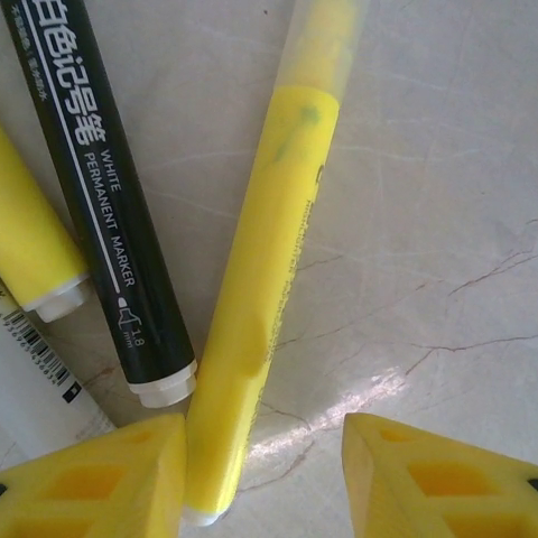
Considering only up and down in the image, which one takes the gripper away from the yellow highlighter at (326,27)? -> down
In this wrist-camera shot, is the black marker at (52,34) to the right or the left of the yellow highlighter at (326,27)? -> left
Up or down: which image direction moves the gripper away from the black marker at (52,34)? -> down
